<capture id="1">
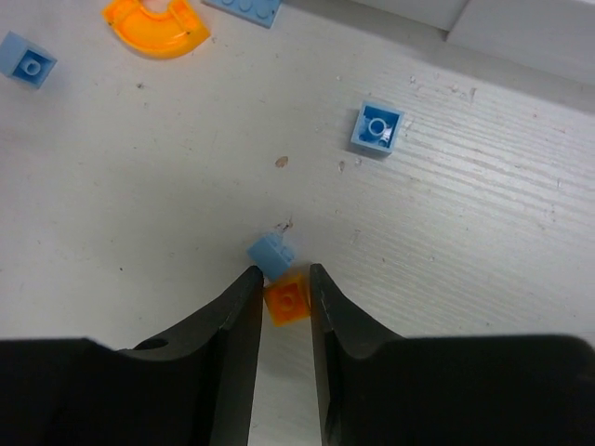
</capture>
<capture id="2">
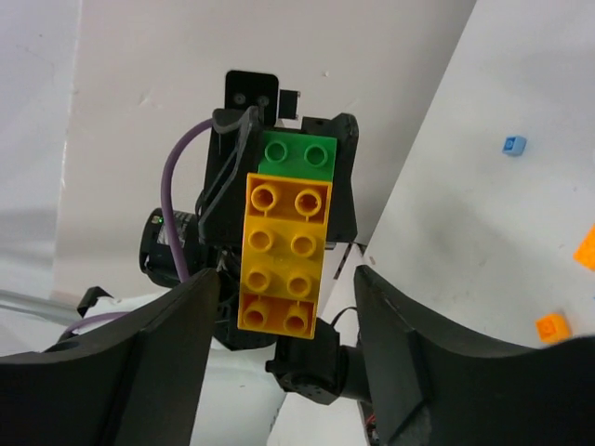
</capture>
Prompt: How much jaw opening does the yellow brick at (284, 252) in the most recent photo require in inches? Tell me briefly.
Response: It measures about 1.2 in.

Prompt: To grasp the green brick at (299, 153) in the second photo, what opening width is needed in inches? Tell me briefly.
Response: Around 0.7 in across.

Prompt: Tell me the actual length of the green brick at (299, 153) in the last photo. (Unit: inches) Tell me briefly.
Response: 1.1 in end to end.

